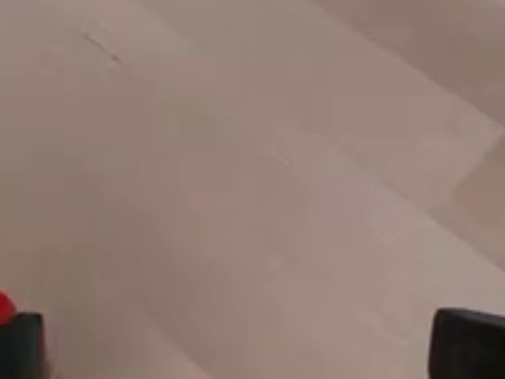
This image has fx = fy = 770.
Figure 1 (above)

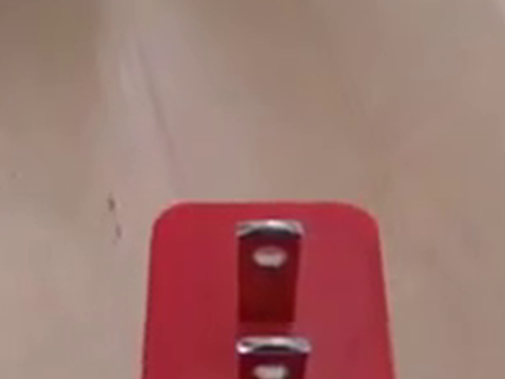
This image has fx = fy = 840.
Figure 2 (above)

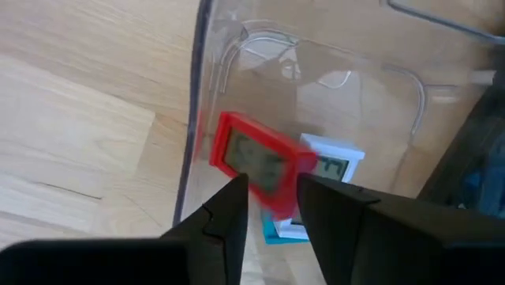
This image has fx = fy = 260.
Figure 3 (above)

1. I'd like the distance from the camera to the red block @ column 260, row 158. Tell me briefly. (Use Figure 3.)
Looks like 5.4 in.
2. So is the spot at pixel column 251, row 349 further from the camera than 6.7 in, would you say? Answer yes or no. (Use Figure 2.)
No
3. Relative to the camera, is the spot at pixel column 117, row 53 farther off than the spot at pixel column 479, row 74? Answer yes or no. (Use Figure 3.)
No
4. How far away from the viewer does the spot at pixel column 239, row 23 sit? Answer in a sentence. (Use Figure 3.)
It's roughly 5.8 in from the lens.
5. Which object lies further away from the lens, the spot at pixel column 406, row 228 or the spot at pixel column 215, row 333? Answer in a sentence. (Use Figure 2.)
The farther one is the spot at pixel column 406, row 228.
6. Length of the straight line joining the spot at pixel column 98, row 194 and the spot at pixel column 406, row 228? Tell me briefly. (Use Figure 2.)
Roughly 2.6 in in a straight line.
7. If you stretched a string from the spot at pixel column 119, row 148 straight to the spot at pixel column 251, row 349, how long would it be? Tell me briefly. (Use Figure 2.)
About 4.9 in apart.
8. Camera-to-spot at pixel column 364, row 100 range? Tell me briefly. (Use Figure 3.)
Somewhere near 6.8 in.
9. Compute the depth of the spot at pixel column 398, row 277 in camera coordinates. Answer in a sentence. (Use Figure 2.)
It's about 6.9 in away.
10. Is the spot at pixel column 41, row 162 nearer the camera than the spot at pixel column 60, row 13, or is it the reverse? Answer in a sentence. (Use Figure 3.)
The spot at pixel column 60, row 13 is nearer the lens.
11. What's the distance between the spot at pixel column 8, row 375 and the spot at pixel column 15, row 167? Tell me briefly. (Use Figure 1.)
Around 8.3 in, point to point.
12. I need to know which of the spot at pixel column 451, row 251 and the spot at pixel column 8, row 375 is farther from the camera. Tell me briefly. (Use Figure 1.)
The spot at pixel column 451, row 251.
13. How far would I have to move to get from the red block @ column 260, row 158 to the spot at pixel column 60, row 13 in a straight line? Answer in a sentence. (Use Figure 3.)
It's about 5.1 in.
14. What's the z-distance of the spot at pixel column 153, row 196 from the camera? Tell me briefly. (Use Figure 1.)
11.0 in, roughly.
